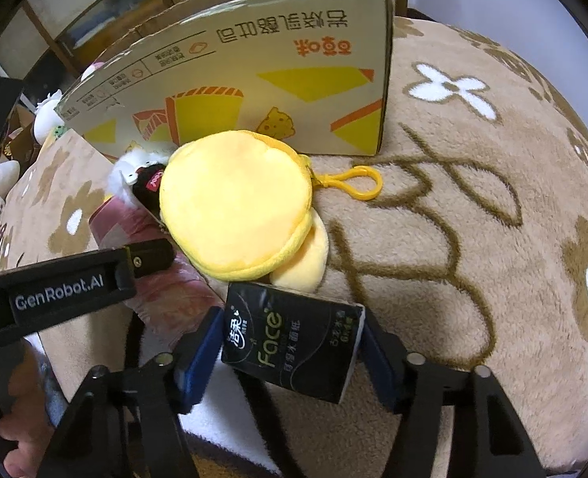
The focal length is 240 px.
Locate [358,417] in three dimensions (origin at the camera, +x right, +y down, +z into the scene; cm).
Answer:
(3.4, 9.2, 9.9)

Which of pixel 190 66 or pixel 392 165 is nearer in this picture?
pixel 190 66

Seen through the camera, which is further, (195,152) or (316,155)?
(316,155)

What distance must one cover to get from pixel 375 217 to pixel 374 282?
1.49 inches

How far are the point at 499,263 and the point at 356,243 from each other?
9.3cm

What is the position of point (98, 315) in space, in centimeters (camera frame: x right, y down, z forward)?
(-16.3, 6.2, 14.8)

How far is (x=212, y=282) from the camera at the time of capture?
13.8 cm

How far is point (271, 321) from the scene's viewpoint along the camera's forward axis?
10.0 cm

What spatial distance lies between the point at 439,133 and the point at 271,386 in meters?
0.200

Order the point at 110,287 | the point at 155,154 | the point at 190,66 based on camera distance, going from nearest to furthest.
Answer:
the point at 110,287, the point at 190,66, the point at 155,154

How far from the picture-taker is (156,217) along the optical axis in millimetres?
148

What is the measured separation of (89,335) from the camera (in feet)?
0.468

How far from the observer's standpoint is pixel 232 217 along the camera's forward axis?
0.105 metres

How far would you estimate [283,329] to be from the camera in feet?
0.320

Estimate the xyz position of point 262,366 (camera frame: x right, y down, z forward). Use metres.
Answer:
(-0.014, 0.057, 0.099)

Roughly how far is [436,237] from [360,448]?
12.5 cm

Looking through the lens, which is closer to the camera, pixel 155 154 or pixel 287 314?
pixel 287 314

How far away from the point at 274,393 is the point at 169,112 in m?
0.178

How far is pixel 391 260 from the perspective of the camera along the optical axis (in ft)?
0.408

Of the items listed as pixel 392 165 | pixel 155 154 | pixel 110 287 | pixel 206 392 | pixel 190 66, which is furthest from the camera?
pixel 155 154

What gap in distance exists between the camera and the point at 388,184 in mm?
140

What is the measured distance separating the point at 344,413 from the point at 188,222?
0.123 m

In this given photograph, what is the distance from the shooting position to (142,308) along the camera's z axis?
0.382 feet
